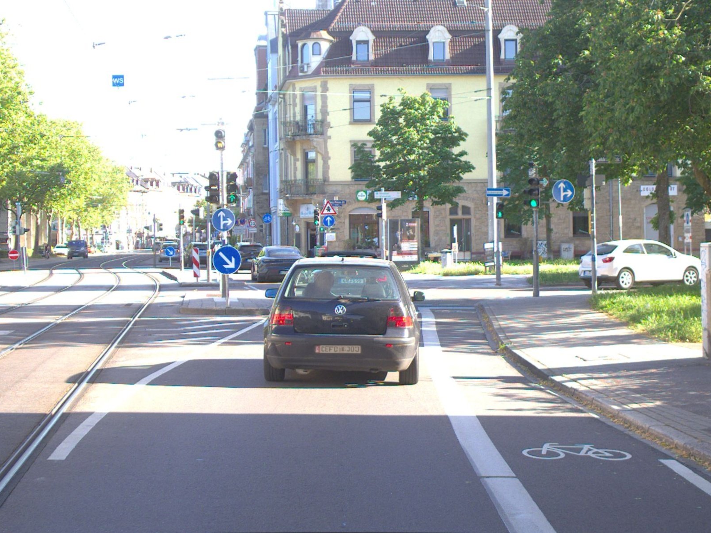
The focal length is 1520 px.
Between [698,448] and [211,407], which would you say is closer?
[698,448]

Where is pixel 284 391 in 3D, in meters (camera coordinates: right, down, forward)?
(-0.75, 1.29, 15.93)

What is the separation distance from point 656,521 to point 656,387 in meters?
7.08

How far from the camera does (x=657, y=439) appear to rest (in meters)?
12.4

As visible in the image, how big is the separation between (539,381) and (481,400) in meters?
2.74

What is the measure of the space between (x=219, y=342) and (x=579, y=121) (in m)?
12.5

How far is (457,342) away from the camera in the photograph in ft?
79.0

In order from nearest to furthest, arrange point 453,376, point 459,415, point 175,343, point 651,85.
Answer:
point 459,415 < point 453,376 < point 175,343 < point 651,85

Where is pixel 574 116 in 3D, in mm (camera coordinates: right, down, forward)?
(4683, -3194, 32643)

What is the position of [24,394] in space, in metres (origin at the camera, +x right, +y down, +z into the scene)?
(-3.32, 1.27, 15.20)

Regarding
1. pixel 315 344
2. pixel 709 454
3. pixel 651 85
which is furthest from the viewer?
pixel 651 85

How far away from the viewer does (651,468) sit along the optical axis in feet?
35.2

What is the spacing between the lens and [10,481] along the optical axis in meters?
9.77

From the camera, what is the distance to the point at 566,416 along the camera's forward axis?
13896 mm

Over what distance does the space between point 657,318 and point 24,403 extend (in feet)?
45.1

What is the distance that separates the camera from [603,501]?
9330mm

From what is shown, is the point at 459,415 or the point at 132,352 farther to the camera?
the point at 132,352

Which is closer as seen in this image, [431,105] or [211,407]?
[211,407]

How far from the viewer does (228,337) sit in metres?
24.0

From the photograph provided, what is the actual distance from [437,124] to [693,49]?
177ft

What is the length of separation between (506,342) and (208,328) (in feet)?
18.2

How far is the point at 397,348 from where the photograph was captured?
15.4 m

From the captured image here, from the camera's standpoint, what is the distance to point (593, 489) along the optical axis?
981 cm
